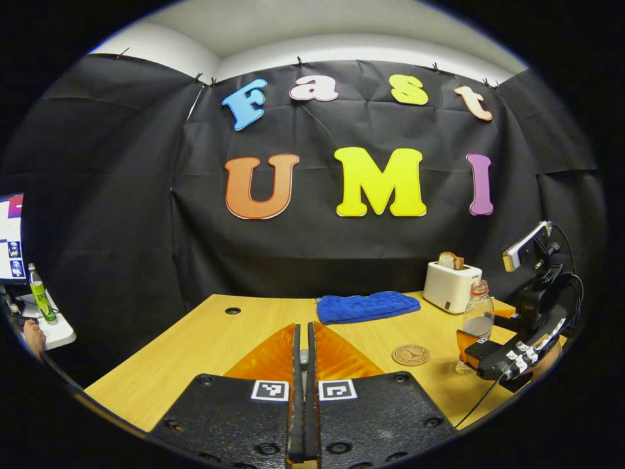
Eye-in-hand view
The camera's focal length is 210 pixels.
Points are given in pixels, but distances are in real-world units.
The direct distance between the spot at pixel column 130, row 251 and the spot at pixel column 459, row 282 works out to 1095 millimetres.
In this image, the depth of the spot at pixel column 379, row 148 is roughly 688 millimetres.
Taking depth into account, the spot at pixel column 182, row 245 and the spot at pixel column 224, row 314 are 405 millimetres apart.
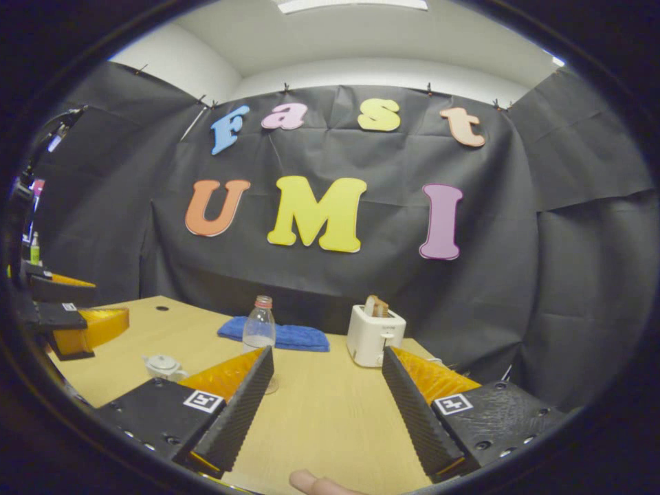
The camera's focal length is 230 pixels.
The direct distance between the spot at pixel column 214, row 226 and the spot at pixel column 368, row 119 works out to 882 millimetres.
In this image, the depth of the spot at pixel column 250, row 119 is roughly 986 millimetres.
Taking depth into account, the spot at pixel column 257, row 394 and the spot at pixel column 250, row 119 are 1348 millimetres apart.
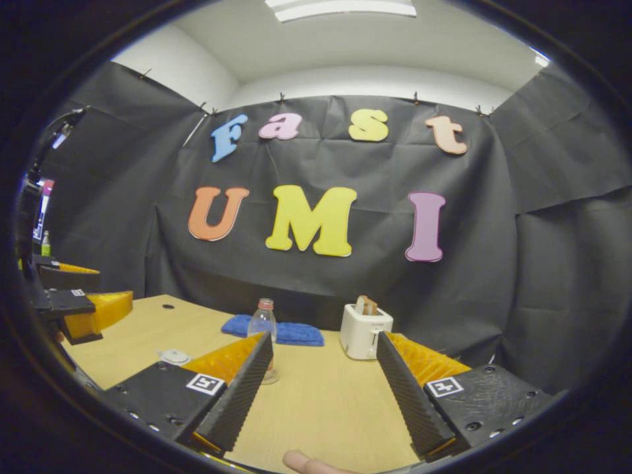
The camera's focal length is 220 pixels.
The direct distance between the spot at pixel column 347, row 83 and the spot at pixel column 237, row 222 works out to 1242 millimetres.
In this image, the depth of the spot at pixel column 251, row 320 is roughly 398 millimetres.
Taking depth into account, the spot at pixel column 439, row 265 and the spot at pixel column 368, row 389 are 556 millimetres apart.
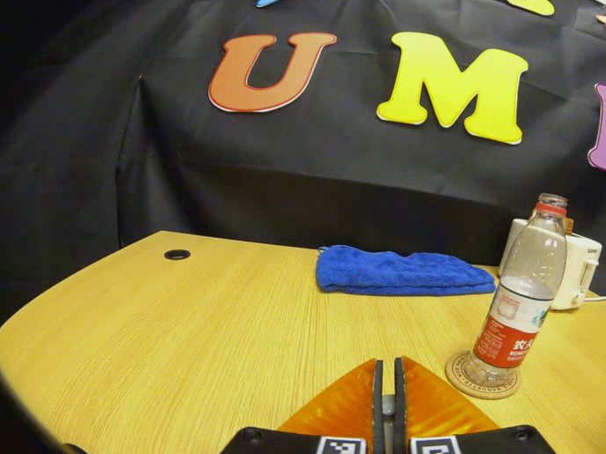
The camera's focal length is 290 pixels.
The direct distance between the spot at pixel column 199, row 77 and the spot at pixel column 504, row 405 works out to 906 millimetres.
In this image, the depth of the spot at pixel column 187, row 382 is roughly 205 millimetres.
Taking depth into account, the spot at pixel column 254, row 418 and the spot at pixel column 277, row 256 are 398 millimetres apart.
